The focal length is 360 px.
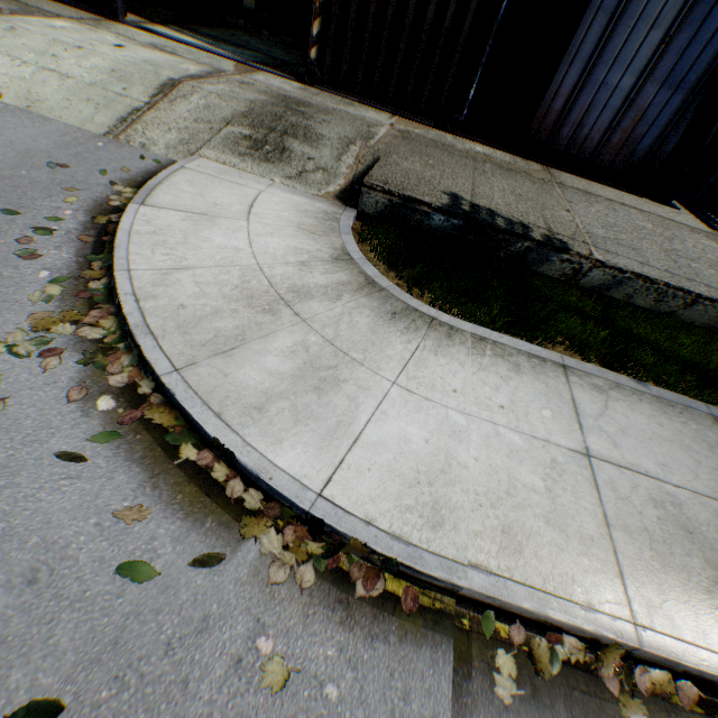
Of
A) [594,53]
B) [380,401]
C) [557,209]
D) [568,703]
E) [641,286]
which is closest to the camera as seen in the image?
[568,703]

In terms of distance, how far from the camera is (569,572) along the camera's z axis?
2562 mm

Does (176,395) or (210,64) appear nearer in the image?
(176,395)

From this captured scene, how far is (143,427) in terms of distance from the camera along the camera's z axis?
280 cm

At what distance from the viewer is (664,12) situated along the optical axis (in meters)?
8.02

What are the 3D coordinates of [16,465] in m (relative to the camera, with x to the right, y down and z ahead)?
(-2.30, 0.71, 2.41)

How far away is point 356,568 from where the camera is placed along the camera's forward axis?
2.42 m

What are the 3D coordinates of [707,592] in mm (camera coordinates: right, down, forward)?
(2617, 1757, 2697)

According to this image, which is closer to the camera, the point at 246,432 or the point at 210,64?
the point at 246,432

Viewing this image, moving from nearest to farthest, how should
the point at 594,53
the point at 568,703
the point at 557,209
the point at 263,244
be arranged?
the point at 568,703 → the point at 263,244 → the point at 557,209 → the point at 594,53

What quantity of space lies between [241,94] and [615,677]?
10.5 meters

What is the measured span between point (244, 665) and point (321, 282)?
3586 mm

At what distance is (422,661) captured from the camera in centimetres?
217

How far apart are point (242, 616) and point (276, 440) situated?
3.62ft

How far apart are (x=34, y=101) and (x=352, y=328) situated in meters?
7.80

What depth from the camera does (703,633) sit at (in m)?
2.48

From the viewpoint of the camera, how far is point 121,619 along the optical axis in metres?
2.00

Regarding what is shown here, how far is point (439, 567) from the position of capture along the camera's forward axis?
2.38m

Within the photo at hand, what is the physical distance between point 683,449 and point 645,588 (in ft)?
6.28

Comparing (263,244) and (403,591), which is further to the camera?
(263,244)

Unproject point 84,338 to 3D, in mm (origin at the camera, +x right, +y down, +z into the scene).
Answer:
(-2494, -189, 3264)

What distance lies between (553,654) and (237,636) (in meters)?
2.01

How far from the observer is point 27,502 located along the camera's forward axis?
2.28 metres
